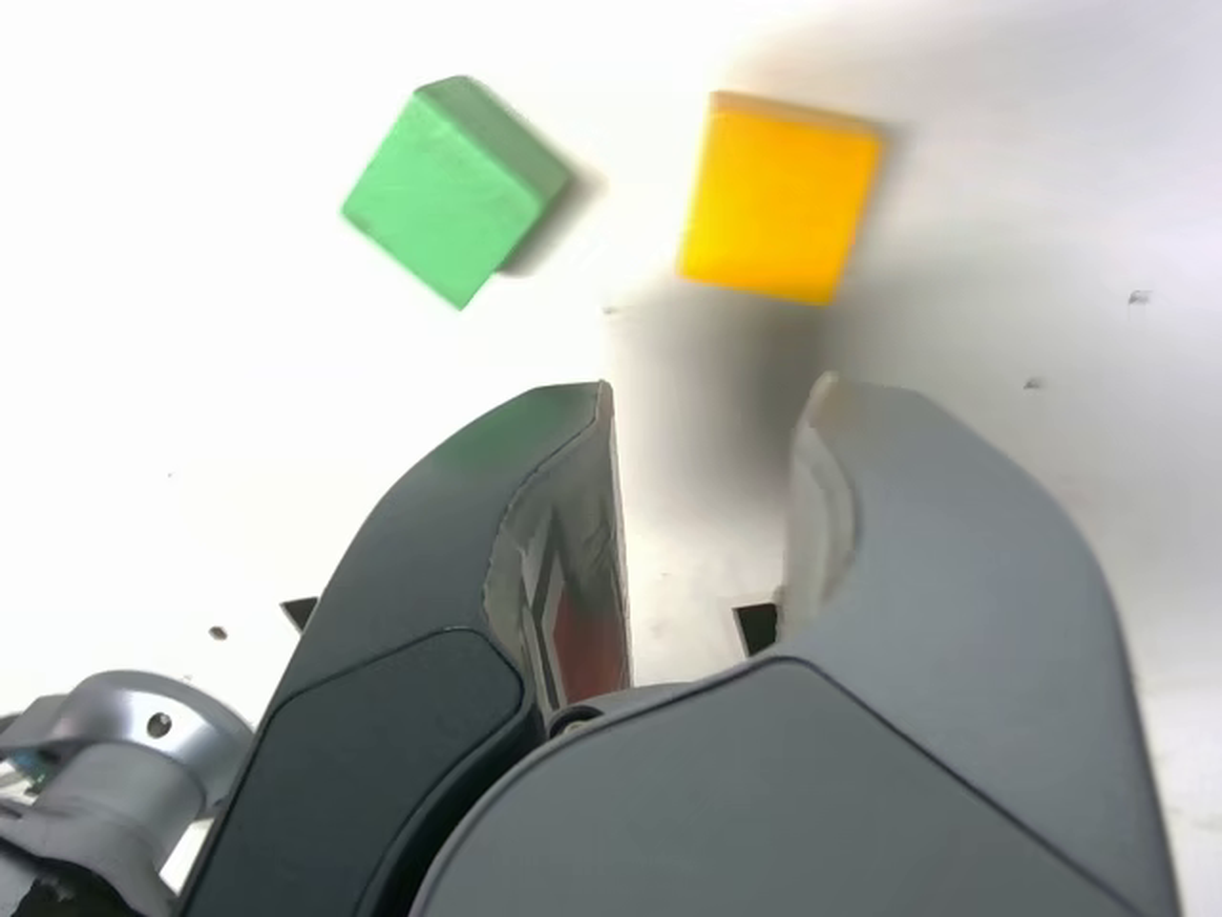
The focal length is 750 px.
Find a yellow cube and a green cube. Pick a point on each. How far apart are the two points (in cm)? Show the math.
Yellow cube: pixel (787, 170), depth ≈ 16.9 cm
Green cube: pixel (455, 186), depth ≈ 18.5 cm
Offset across the image ≈ 7.9 cm
Depth offset = 18.5 - 16.9 = 1.6 cm
Distance = sqrt(offset across the image^2 + depth offset^2) = sqrt(7.9^2 + 1.6^2) = 8.1 cm
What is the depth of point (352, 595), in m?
0.082
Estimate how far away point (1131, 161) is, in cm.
19.6
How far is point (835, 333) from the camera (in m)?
0.231
